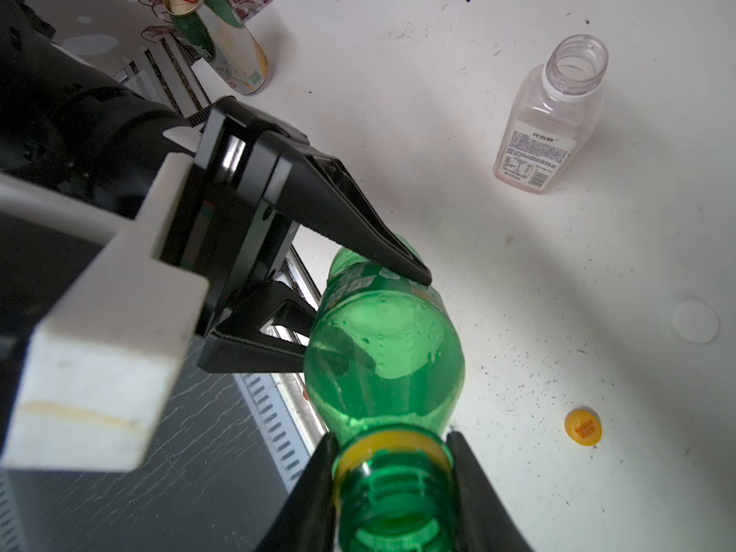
Input: Tell me the distance from the camera to the orange cap located at (582,427).
Output: 287 mm
Input: What's the straight distance from the orange cap located at (582,427) over to the white cap located at (695,321)?
Output: 151 mm
Input: depth from camera for point (533,278)
Output: 326 mm
